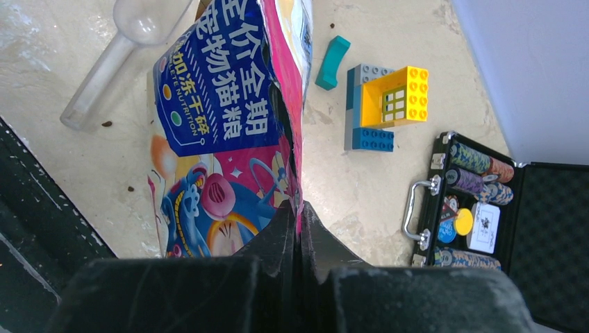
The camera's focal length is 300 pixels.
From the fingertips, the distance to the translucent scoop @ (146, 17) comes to 0.350 metres.
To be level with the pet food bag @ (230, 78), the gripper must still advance 0.064 metres.
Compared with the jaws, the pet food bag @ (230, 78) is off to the left.
